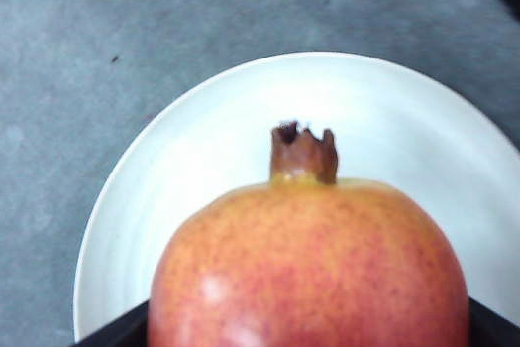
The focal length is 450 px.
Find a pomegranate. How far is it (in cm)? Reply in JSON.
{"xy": [308, 305], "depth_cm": 8.0}
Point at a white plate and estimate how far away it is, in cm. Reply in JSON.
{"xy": [411, 136], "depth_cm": 19.5}
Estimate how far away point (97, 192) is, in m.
0.24
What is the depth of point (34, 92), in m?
0.26
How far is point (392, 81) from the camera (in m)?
0.19
